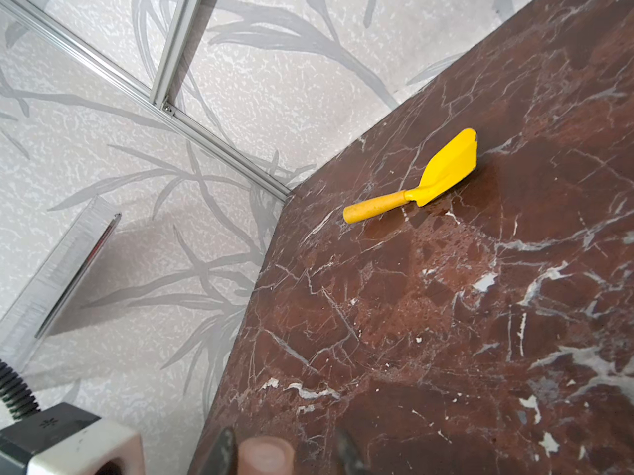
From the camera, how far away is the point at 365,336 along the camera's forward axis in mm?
400

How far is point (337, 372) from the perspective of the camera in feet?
1.333

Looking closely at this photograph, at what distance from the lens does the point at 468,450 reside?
0.255 m

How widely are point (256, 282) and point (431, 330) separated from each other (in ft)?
1.685

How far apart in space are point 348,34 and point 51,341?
745 millimetres

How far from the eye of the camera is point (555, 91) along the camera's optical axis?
364 mm

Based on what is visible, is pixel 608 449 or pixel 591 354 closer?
pixel 608 449

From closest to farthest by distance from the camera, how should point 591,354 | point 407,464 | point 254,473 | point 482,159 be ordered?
1. point 254,473
2. point 591,354
3. point 407,464
4. point 482,159

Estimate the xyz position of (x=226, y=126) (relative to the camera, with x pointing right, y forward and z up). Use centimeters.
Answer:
(-22.9, 82.7, 25.8)

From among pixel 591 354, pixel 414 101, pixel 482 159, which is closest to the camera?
pixel 591 354

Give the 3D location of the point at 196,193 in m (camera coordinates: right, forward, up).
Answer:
(-0.305, 0.820, 0.101)

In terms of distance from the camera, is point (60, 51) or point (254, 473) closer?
point (254, 473)

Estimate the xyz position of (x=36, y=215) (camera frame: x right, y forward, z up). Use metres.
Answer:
(-0.554, 0.607, 0.041)

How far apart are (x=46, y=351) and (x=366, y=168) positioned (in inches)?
26.13

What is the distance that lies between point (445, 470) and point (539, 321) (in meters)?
0.125

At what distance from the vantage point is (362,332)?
40.8cm

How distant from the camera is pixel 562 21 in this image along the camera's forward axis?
0.408 m

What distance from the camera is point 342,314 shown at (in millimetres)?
456

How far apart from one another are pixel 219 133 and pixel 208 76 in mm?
149

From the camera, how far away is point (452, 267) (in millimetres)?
353

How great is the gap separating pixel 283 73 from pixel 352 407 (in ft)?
1.917

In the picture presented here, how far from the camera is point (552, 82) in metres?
0.374
